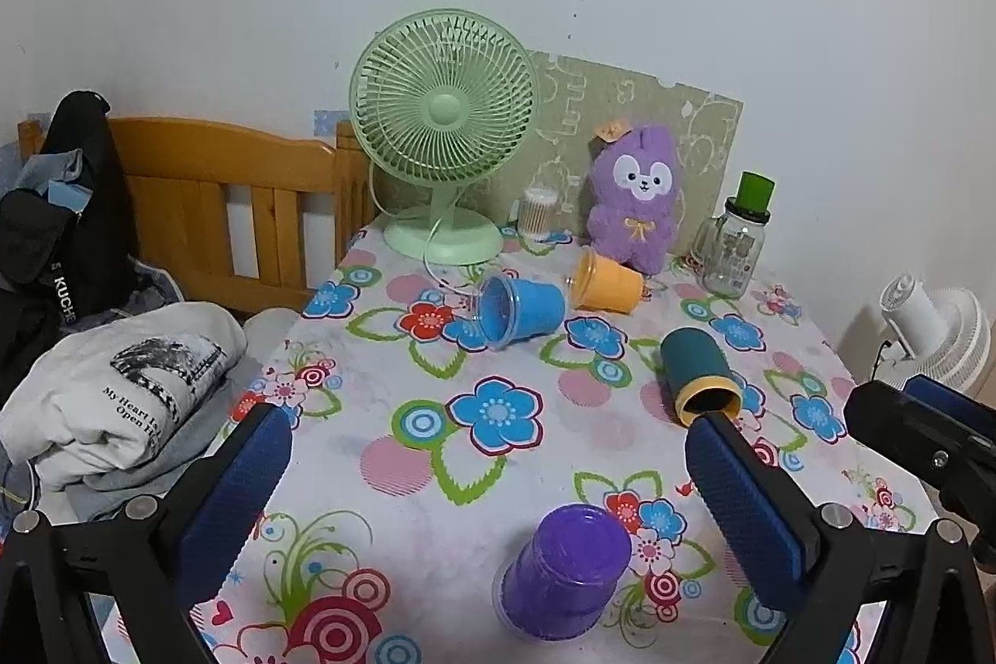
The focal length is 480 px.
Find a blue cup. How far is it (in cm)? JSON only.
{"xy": [517, 308], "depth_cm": 46.1}
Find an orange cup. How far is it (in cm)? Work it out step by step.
Pixel: (603, 283)
Edge pixels: (594, 309), (618, 263)
Apparent size = √((618 - 594)² + (309 - 263)²) = 52 px
Physical size ≈ 6.3 cm
Distance from the camera = focal length · physical size / apparent size = 480 · 6.3 / 52 = 58.2 cm
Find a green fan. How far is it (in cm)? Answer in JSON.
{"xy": [443, 87], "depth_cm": 49.8}
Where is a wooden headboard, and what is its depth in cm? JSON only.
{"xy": [180, 164], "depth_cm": 73.9}
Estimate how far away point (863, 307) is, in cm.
81.2
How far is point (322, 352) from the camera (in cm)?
44.7
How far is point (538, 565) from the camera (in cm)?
20.9
